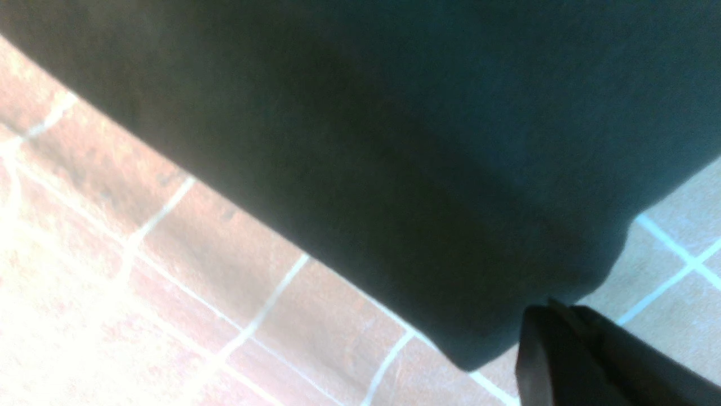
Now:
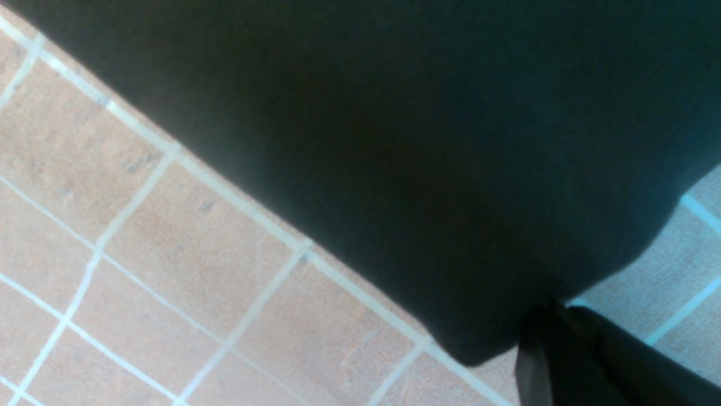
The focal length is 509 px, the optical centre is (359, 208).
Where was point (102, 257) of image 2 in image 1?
[136, 251]
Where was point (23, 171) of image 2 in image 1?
[67, 181]
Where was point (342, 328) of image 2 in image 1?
[344, 318]
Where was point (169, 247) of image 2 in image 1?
[196, 248]
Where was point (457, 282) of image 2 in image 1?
[443, 284]
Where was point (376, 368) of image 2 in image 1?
[374, 351]
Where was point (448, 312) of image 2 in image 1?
[435, 307]
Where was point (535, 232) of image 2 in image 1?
[510, 244]
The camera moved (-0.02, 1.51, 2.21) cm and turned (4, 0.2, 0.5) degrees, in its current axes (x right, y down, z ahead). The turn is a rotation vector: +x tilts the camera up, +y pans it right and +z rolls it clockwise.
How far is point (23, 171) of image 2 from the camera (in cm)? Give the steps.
Match in image 1: (67, 181)
Lens distortion: small
With the camera's turn undone = (67, 181) rotated by (-4, -0.2, -0.5) degrees = (65, 219)
Disparity in y = 219 - 171 = 48 px
Pixels from centre = 219 - 208 = 11 px
Depth = (focal length × move down - pixels from centre × move ahead) / disparity = (509 × 1.51 - 11 × 2.21) / 48 = (768.59 - 24.31) / 48 = 744.28 / 48 = 15.5 cm
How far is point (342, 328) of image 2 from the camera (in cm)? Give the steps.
Match in image 1: (344, 318)
Lens distortion: small
With the camera's turn undone = (344, 318) rotated by (-4, -0.2, -0.5) degrees = (343, 356)
Disparity in y = 356 - 328 = 28 px
Pixels from centre = 356 - 208 = 148 px
Depth = (focal length × move down - pixels from centre × move ahead) / disparity = (509 × 1.51 - 148 × 2.21) / 28 = (768.59 - 327.08) / 28 = 441.51 / 28 = 15.8 cm
